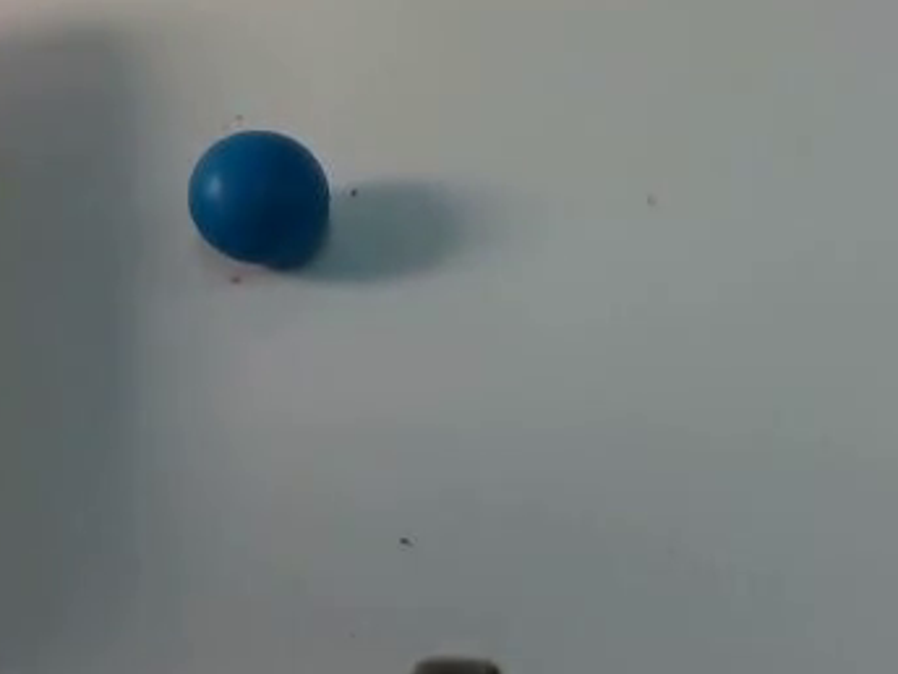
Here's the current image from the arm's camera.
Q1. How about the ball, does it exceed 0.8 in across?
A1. yes

